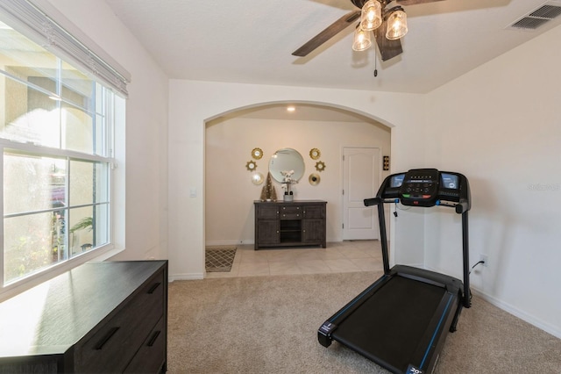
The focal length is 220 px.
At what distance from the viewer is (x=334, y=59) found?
7.79ft

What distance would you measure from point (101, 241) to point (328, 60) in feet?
9.04

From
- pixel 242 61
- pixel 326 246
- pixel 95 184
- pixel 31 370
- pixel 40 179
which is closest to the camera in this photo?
pixel 31 370

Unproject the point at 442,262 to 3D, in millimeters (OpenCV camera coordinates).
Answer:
(2254, 1057, 3082)

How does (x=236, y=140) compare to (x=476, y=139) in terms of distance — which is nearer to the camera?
(x=476, y=139)

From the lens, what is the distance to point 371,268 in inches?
132

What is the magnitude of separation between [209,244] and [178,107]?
9.23 ft

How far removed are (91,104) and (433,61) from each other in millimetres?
3319

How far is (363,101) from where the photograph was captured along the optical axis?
125 inches

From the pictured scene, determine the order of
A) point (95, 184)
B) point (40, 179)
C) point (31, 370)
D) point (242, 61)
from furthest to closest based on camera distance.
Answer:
point (242, 61) → point (95, 184) → point (40, 179) → point (31, 370)

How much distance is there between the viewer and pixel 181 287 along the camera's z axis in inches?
106

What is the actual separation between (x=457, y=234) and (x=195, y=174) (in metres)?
3.52

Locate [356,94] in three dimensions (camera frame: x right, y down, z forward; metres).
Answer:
(1.09, -1.32, 3.17)

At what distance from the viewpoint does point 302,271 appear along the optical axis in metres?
3.20

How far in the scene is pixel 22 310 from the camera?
0.88m

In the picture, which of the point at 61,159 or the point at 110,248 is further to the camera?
the point at 110,248

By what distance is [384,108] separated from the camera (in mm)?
3232

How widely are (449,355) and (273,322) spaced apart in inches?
54.2

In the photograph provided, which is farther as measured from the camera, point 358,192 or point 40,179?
point 358,192

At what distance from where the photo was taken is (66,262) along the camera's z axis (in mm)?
1413

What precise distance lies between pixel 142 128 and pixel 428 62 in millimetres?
3135

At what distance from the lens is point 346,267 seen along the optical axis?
3.38 metres

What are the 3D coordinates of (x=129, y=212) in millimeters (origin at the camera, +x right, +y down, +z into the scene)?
(-1373, 227, 2008)
